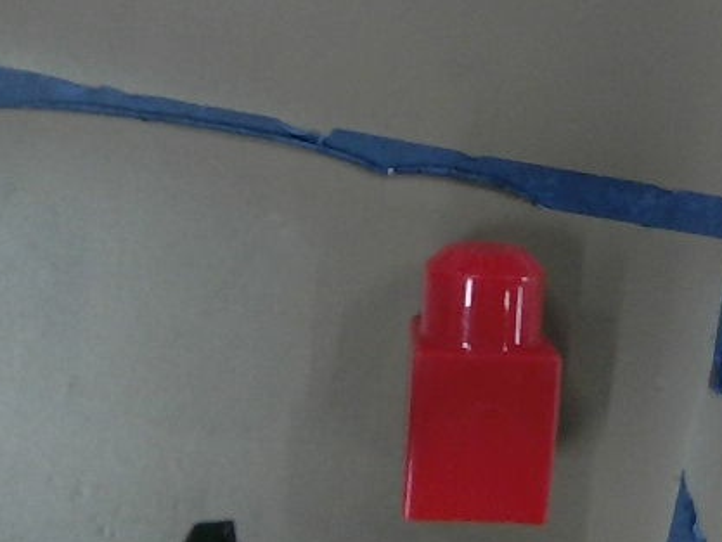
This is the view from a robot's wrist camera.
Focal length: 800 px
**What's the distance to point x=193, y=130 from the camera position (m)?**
0.190

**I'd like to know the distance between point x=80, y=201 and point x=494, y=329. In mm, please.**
102

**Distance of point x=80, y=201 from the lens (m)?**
0.194

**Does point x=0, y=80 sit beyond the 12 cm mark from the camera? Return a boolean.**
true

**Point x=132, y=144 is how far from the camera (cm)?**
19.1

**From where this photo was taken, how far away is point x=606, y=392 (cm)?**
19.7

